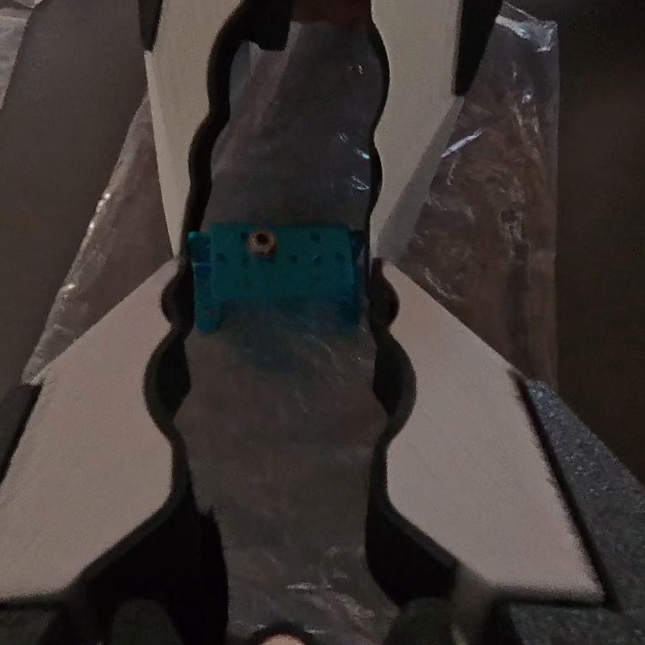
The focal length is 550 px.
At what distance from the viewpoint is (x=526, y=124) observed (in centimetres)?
24.2

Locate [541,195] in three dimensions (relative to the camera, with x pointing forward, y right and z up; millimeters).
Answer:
(227, 88, 52)

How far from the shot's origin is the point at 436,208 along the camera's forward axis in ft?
0.718

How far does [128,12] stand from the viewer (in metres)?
0.244

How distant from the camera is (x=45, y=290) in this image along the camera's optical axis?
0.186 meters

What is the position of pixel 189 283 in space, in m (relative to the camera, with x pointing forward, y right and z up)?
(0.125, -0.031, 0.009)

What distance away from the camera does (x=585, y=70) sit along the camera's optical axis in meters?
0.259

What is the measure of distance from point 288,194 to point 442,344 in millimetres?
128

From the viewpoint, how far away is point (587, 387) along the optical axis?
0.195 m

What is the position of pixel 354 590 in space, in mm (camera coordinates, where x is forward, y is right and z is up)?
(161, 9, -78)

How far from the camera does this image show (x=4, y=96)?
217 mm

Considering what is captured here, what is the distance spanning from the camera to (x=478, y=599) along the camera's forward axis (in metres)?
0.065

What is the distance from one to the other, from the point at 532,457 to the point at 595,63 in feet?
0.817

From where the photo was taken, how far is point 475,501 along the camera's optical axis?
7.4 cm
